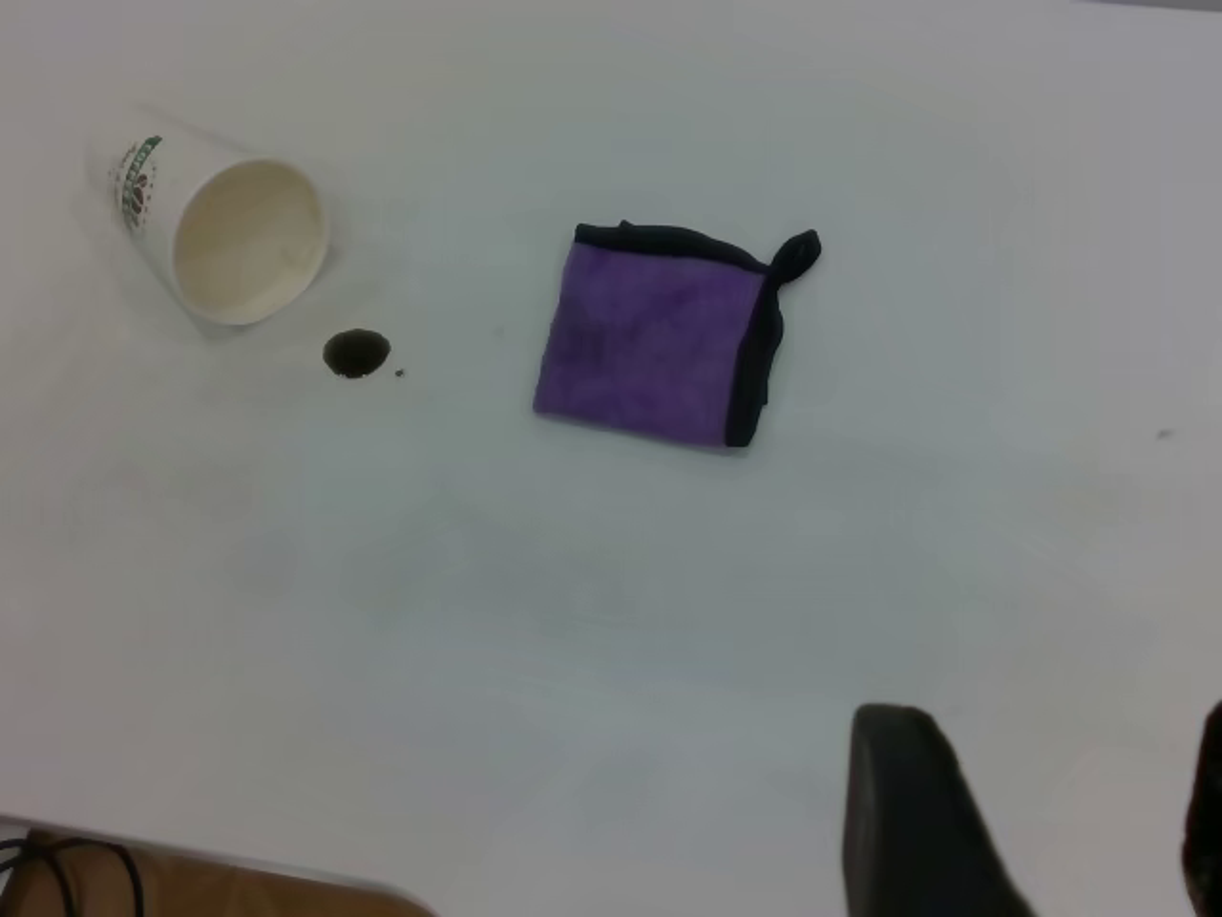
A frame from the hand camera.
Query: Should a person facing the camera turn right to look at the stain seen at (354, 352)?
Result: yes
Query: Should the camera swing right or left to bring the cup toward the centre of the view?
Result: left
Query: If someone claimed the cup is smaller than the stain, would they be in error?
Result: yes
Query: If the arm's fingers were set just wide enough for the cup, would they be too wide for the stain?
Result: yes
